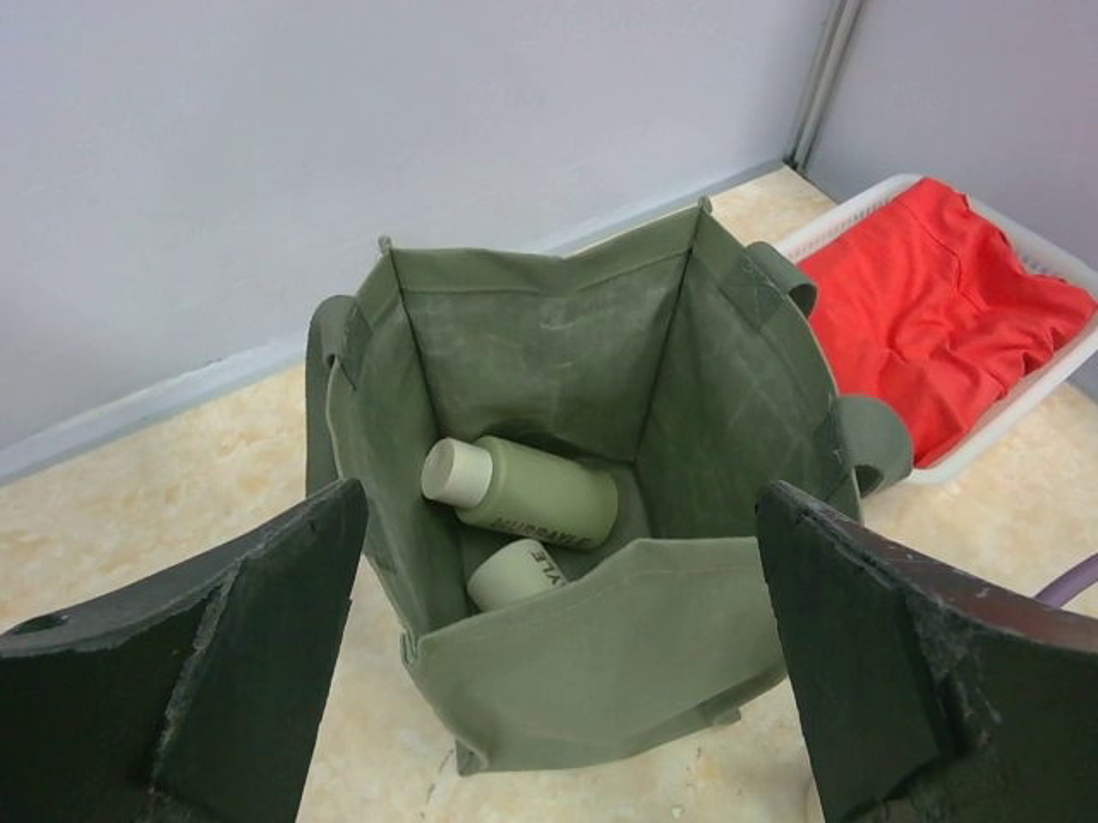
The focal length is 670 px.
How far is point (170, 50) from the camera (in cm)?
47.6
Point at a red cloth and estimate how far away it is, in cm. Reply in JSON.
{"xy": [932, 318], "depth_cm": 64.5}
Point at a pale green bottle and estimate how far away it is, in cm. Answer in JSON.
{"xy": [505, 487], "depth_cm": 49.5}
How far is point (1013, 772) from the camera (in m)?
0.066
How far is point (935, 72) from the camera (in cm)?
73.4
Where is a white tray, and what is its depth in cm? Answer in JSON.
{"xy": [1042, 258], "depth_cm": 66.4}
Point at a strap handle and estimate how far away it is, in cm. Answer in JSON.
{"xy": [879, 450], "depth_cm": 30.5}
